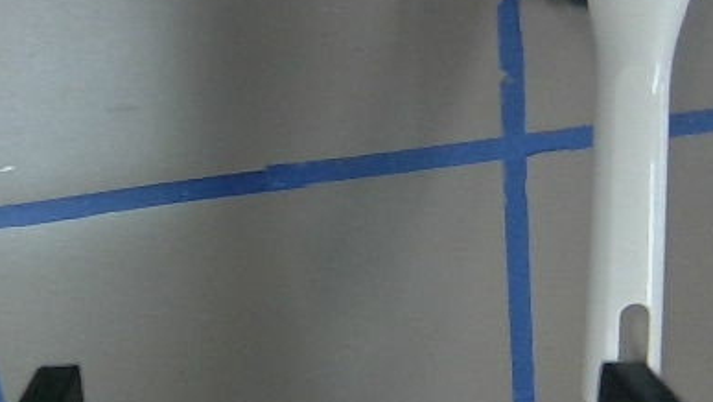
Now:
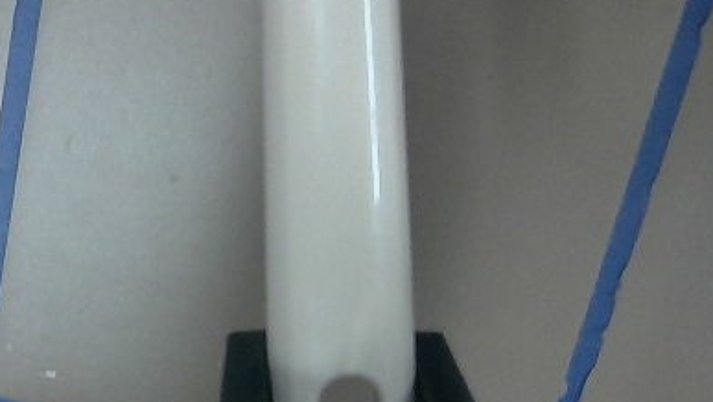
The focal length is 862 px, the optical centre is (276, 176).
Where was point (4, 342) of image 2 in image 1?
out of view
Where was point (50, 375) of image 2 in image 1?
[8, 169]
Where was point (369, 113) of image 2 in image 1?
moved
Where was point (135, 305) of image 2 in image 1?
[57, 72]
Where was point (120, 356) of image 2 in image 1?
[64, 128]
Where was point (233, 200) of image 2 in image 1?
out of view
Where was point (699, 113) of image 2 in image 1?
out of view
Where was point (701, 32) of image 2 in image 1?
out of view
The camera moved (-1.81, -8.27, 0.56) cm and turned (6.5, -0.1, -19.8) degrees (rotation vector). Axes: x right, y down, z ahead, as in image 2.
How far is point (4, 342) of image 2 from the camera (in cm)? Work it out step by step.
Match in image 1: out of view, so can't triangulate
Depth by eye ≈ 35.8 cm
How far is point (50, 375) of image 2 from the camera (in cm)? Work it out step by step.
Match in image 1: (8, 169)
Lens distortion: small
Without the rotation = (8, 169) rotated by (-6.5, 0.1, 19.8) degrees = (11, 175)
Parallax in y = 175 − 375 = -200 px
Pixels from centre = 175 − 176 = -1 px
Depth = (focal length × move down − pixels from centre × move ahead) ÷ parallax = (862 × (-8.27) − (-1) × 0.56) ÷ (-200) = (-7128.74 − (-0.56)) ÷ (-200) = -7128.18 ÷ (-200) = 35.6 cm
